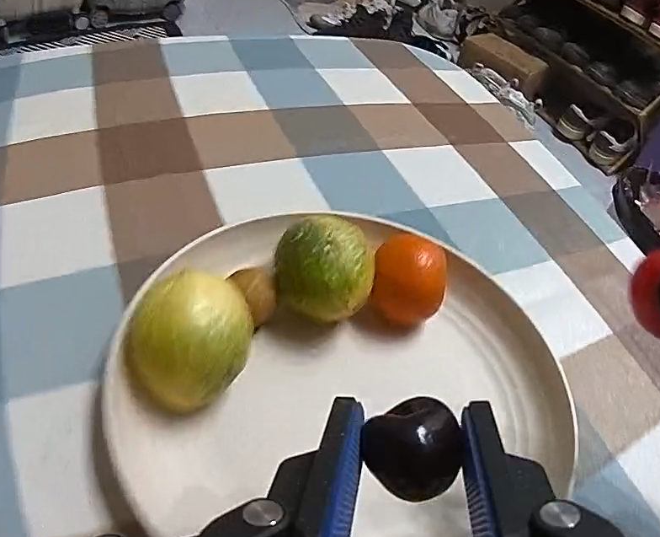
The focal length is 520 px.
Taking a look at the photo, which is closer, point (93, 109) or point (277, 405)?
point (277, 405)

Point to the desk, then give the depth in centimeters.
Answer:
[5, 190], 27.2 centimeters

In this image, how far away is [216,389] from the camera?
0.189 metres

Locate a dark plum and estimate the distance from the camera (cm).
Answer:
(411, 448), 11.4 cm

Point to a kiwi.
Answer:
[253,292]

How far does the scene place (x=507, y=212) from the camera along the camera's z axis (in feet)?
1.157

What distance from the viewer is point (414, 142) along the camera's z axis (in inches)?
15.35

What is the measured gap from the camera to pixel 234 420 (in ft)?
0.677

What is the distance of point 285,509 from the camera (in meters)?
0.083

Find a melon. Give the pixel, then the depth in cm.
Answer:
(188, 339), 17.9 cm

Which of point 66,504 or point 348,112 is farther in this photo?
point 348,112

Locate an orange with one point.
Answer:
(411, 280)

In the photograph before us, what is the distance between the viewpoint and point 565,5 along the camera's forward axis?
1.469 meters

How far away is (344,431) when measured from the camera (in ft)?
0.350

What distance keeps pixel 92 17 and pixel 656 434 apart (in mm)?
1733

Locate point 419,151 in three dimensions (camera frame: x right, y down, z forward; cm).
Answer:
(6.7, -8.9, 38.3)

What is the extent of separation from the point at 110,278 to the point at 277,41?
1.061 feet

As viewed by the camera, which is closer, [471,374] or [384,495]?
[384,495]

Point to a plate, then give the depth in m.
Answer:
[510,333], 0.250 m

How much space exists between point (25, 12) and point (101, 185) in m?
1.465

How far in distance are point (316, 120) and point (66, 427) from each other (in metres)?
0.282

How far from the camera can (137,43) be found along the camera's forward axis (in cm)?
42.5

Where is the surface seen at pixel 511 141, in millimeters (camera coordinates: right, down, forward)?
(159, -115, 431)
